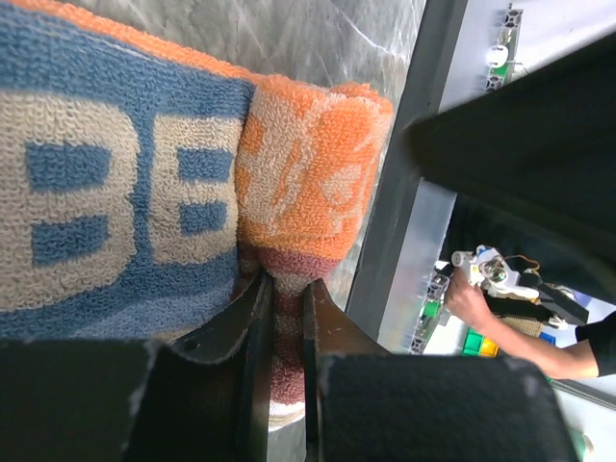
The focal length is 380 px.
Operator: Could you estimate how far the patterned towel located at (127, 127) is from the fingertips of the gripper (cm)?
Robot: 8.4cm
